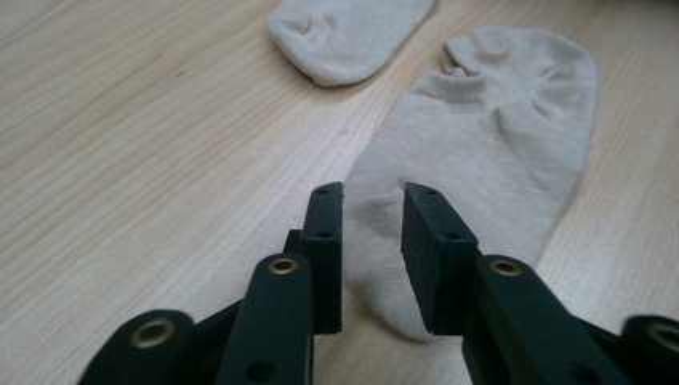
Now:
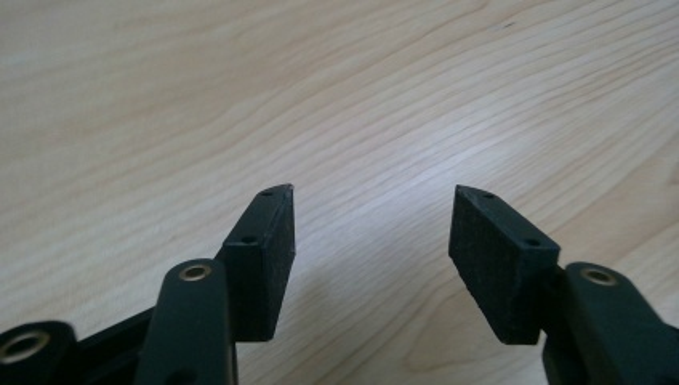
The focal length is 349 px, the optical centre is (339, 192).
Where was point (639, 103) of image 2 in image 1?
[292, 131]
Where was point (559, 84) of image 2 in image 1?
[221, 129]
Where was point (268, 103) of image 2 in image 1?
out of view
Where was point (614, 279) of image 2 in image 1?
on the gripper
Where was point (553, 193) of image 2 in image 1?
[198, 254]
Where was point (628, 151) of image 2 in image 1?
[275, 186]
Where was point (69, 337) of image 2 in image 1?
on the gripper
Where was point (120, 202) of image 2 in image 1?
out of view
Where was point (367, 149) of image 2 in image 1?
[1, 264]
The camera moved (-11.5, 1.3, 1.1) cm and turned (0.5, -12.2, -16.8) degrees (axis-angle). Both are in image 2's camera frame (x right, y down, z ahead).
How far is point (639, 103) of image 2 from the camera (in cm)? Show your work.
In image 1: (292, 131)
Lens distortion: small
Corrected for the turn = (292, 131) rotated by (-0.5, 12.2, 16.8) degrees = (385, 134)
Shift in x = 385 - 639 = -254 px
Pixels from centre = 385 - 339 = 46 px
Depth = (focal length × move right - pixels from centre × move ahead) / shift = (349 × (-11.5) - 46 × 1.1) / (-254) = (-4013.5 - 50.6) / (-254) = -4064.1 / (-254) = 16.0 cm
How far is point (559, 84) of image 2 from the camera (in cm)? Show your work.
In image 1: (221, 129)
Lens distortion: small
Corrected for the turn = (221, 129) rotated by (-0.5, 12.2, 16.8) degrees = (320, 115)
Shift in x = 320 - 559 = -239 px
Pixels from centre = 320 - 339 = -19 px
Depth = (focal length × move right - pixels from centre × move ahead) / shift = (349 × (-11.5) - (-19) × 1.1) / (-239) = (-4013.5 - (-20.9)) / (-239) = -3992.6 / (-239) = 16.7 cm
